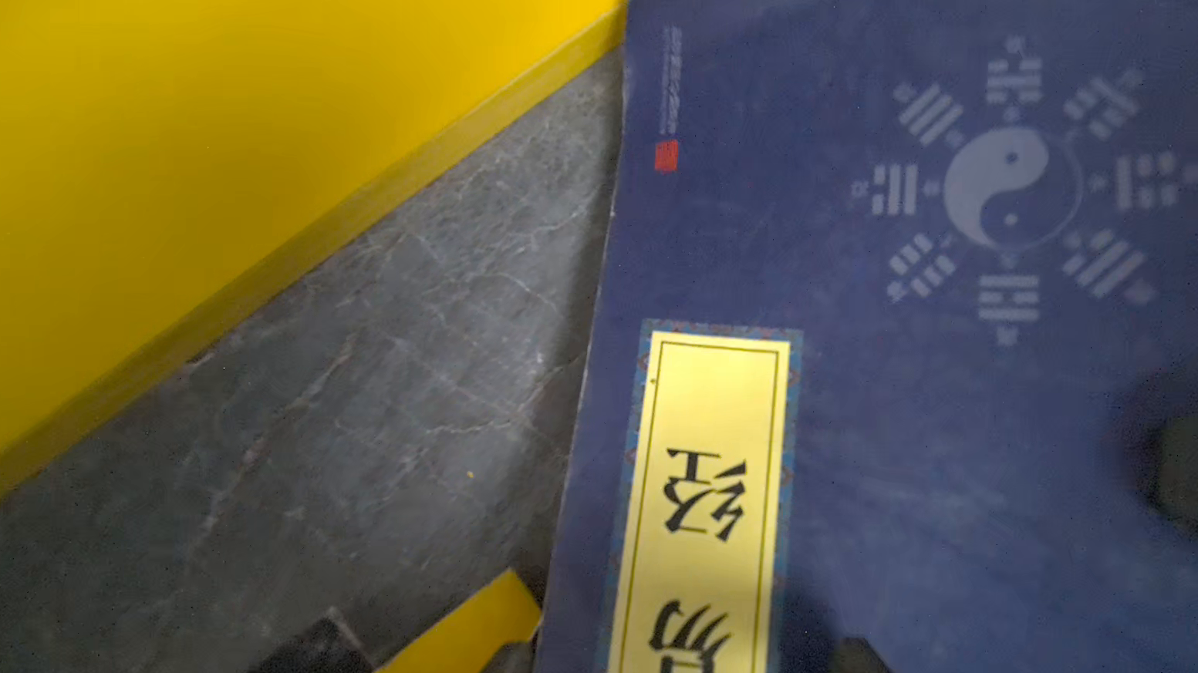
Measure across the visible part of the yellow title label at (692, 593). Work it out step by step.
True size ≈ 3.1 cm
Edges: (617, 588), (771, 600)
Apparent size = sqrt((771 - 617)^2 + (600 - 588)^2) = 154 px
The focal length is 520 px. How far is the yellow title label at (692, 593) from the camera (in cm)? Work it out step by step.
Distance = focal length * true size / apparent size = 520 * 3.1 / 154 = 10.5 cm
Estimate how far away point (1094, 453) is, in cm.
9.7
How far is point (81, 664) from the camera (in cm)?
11.9
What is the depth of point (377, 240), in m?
0.13
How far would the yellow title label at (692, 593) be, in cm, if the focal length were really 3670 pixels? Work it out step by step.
Distance = focal length * true size / apparent size = 3670 * 3.1 / 154 = 73.9 cm
